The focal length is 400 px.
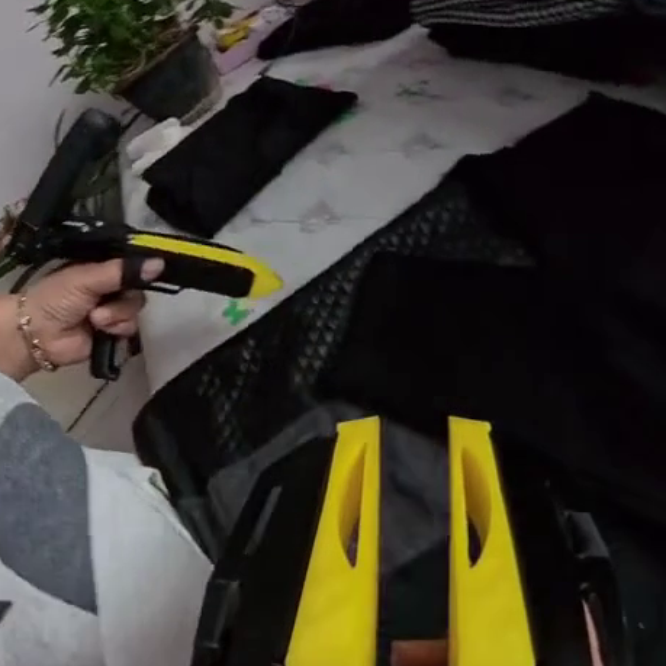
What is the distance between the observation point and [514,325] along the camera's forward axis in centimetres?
35.6

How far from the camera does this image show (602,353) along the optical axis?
30.3 centimetres

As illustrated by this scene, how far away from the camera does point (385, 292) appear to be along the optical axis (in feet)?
1.420

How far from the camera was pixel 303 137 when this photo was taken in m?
0.685

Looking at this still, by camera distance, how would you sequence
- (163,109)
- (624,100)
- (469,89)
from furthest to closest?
(163,109)
(469,89)
(624,100)

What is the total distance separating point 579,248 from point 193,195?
1.963 ft

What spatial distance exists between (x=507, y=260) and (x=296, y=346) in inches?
9.42

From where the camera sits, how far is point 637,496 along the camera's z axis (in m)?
0.240

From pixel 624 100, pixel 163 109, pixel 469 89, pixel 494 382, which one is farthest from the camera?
pixel 163 109

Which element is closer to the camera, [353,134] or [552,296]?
[552,296]

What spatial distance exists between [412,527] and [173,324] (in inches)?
18.03

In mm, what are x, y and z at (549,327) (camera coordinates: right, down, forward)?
(194, -12, 338)

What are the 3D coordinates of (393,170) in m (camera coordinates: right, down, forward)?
(0.080, -0.233, 0.563)

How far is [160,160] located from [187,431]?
633mm

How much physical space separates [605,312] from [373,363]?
0.228 m

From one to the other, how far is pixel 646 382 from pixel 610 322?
6.3cm

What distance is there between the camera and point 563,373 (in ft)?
1.027

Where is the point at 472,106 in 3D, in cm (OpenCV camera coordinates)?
(20.1, -36.5, 57.8)

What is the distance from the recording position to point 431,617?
264mm

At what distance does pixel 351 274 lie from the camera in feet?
1.524

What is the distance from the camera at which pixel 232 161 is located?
0.708 m

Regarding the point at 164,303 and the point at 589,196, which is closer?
the point at 589,196

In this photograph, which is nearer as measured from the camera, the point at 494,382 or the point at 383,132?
the point at 494,382
